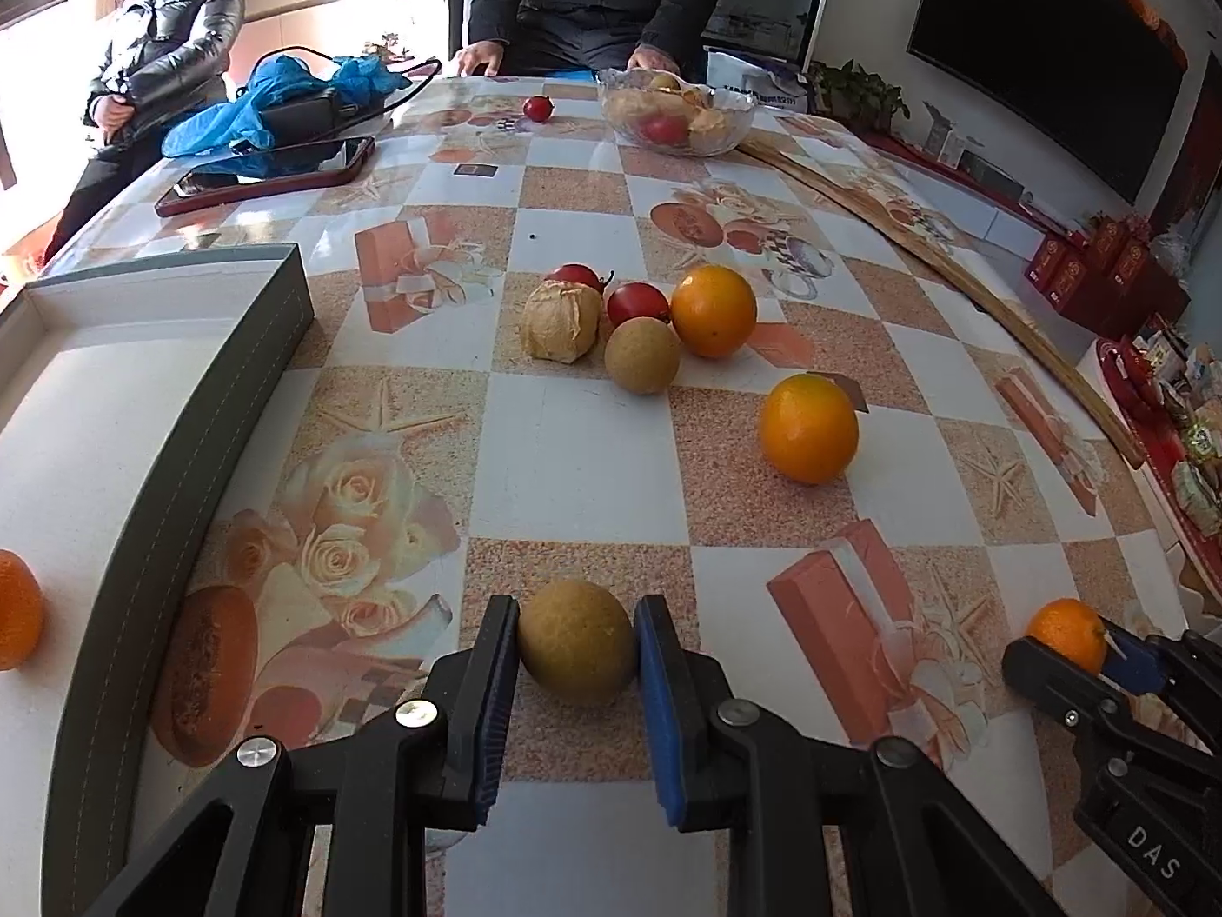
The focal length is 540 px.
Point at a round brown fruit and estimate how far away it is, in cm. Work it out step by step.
Location: (575, 628)
Edges: (536, 681), (621, 605)
Span in the image = √((621 − 536)² + (681 − 605)²) = 114 px
Physical span ≈ 2.4 cm
Depth = focal length × physical span / span in the image = 540 × 2.4 / 114 = 11.4 cm
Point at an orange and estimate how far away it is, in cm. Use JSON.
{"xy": [806, 428], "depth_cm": 15.0}
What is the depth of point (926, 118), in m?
1.49
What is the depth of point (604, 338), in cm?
19.8
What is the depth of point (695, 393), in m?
0.19
